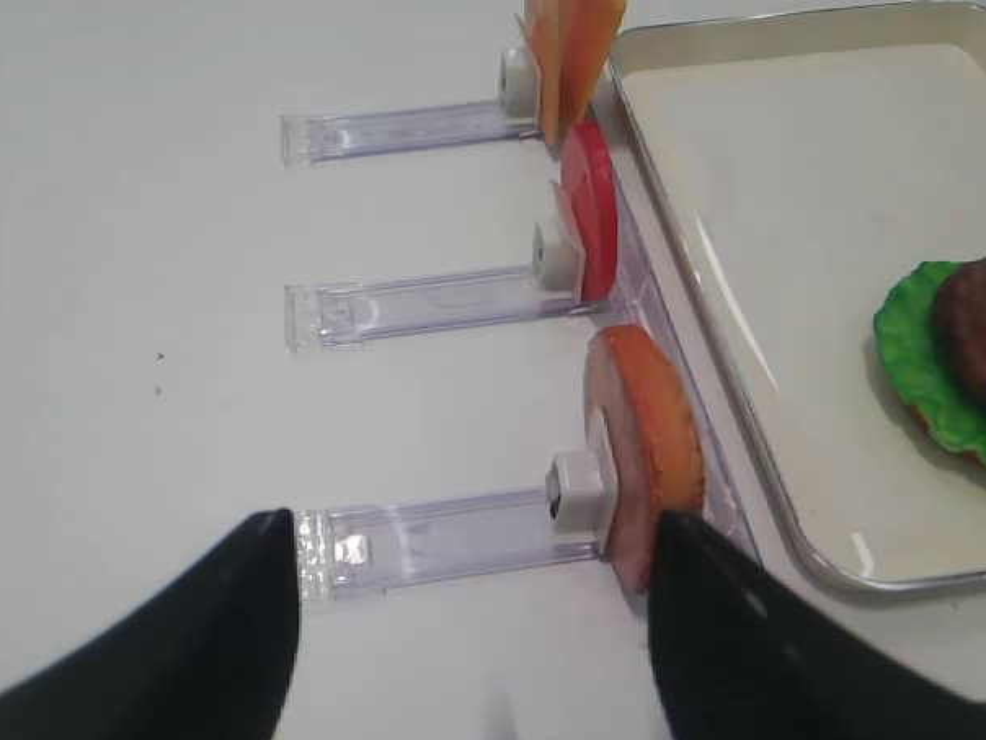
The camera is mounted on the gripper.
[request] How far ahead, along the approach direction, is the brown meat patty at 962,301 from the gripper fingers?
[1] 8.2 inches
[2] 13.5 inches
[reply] [1]
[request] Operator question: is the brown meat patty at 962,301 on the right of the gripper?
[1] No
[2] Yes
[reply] [2]
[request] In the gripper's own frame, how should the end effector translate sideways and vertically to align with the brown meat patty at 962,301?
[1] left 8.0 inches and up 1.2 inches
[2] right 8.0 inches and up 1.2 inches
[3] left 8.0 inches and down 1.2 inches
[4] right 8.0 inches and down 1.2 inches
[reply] [4]
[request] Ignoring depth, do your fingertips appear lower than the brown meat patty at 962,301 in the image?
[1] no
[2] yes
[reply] [2]
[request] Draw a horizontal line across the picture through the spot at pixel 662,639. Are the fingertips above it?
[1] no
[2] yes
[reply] [2]
